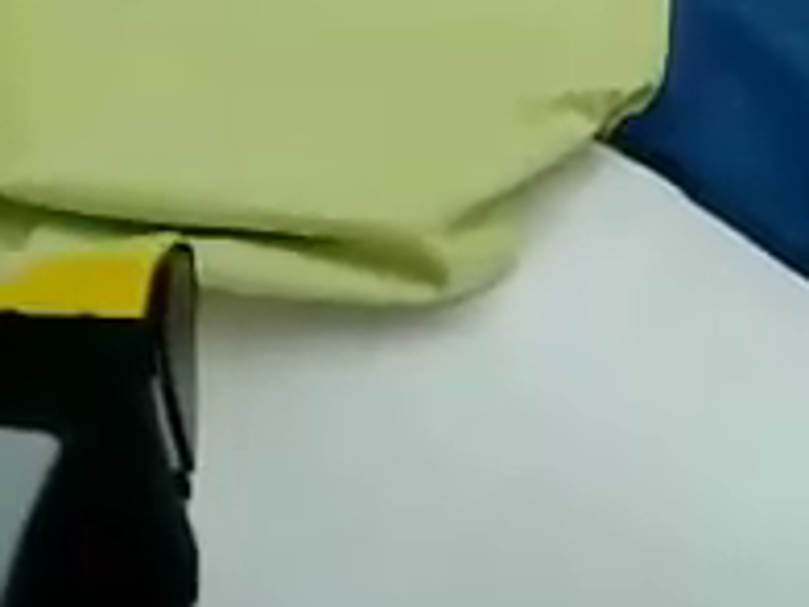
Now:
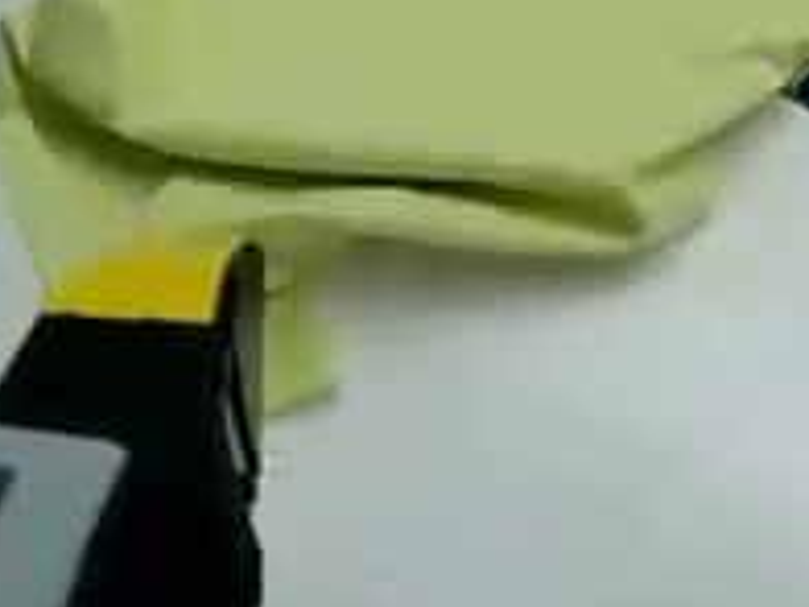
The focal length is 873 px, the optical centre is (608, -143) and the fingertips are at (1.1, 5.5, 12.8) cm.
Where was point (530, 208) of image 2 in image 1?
[349, 258]
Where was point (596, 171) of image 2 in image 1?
[405, 223]
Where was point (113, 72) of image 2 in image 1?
out of view
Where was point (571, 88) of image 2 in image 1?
[390, 140]
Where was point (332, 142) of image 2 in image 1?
[172, 193]
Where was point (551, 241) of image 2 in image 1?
[368, 290]
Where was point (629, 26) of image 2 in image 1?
[450, 75]
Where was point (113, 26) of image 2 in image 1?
out of view
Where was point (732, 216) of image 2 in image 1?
[538, 266]
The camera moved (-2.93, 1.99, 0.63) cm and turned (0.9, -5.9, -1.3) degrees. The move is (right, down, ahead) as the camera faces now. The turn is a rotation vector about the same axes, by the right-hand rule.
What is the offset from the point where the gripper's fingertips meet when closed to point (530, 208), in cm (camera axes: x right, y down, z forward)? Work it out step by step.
Match in image 1: (349, 258)
Lens distortion: too large to triangulate
Depth by eye ≈ 19.8 cm
Right of the camera ≈ -1.9 cm
Down from the camera ≈ 8.4 cm
From the fingertips = (right, down, depth) − fingertips = (-1.9, 8.4, 19.8) − (1.1, 5.5, 12.8) = (-3.0, 2.9, 7.0) cm
Between the fingers? no
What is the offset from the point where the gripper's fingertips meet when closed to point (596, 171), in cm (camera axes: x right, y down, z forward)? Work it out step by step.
Match in image 1: (405, 223)
Lens distortion: too large to triangulate
Depth by eye ≈ 19.6 cm
Right of the camera ≈ -0.3 cm
Down from the camera ≈ 7.4 cm
From the fingertips = (right, down, depth) − fingertips = (-0.3, 7.4, 19.6) − (1.1, 5.5, 12.8) = (-1.4, 1.9, 6.8) cm
Between the fingers? no
